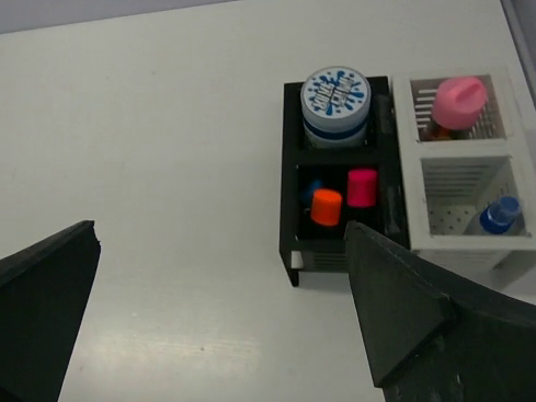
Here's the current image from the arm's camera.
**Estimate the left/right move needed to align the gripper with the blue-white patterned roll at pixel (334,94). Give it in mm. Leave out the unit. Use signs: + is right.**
94

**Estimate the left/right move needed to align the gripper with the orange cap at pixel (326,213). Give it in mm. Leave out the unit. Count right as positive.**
87

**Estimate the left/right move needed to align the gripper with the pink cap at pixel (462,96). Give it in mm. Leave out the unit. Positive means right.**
204

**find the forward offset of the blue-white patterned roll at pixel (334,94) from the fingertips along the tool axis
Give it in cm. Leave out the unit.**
23.0

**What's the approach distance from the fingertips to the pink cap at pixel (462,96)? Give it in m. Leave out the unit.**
0.218

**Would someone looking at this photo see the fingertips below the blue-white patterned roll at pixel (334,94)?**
yes

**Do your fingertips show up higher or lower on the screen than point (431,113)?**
lower

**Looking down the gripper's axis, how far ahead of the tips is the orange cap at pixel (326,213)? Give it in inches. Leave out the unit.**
5.9

